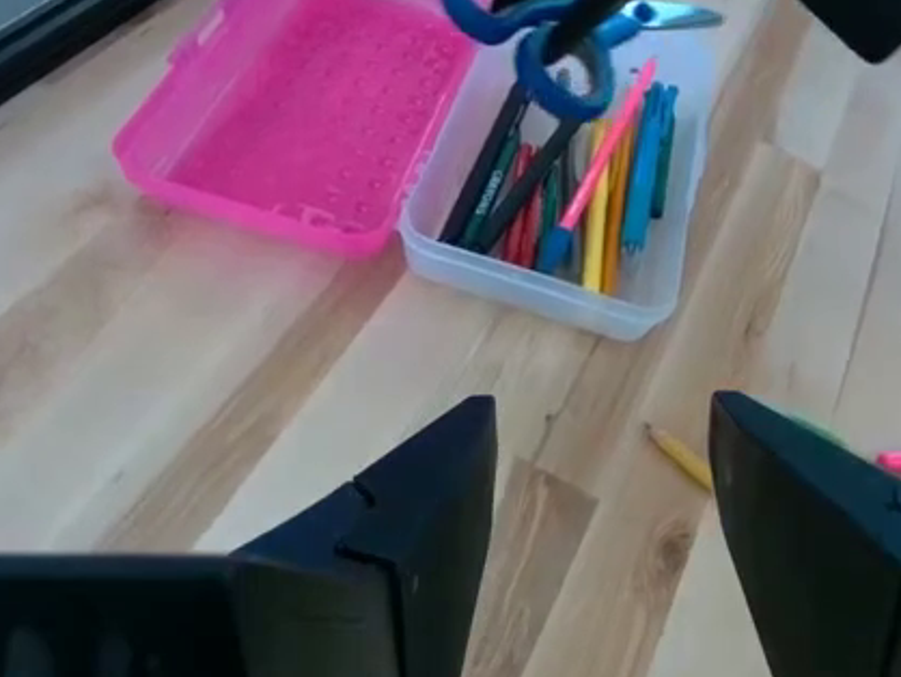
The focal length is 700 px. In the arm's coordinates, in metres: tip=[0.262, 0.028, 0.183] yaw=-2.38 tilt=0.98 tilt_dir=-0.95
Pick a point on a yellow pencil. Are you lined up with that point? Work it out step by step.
Yellow pencil: at (593, 227)
Spot straight below the gripper: (465, 647)
Offset right in the image ≈ 0.048 m
Offset up in the image ≈ 0.193 m
Image right, in the arm's axes = (cos(yaw), sin(yaw)) = (cos(-2.38), sin(-2.38)) = (-0.724, -0.690)
Image up, in the arm's axes = (-sin(yaw), cos(yaw)) = (0.690, -0.724)
Move = offset right * image right + offset up * image up = 0.048 * (-0.724, -0.690) + 0.193 * (0.690, -0.724) = (0.098, -0.173) m
Target = tip + move = (0.262, 0.028) + (0.098, -0.173) = (0.360, -0.145) m
Length of the move = sqrt(0.098^2 + (-0.173)^2) = 0.199 m
Lined up (within 0.02 m)? 0.199 >= 0.02, so no
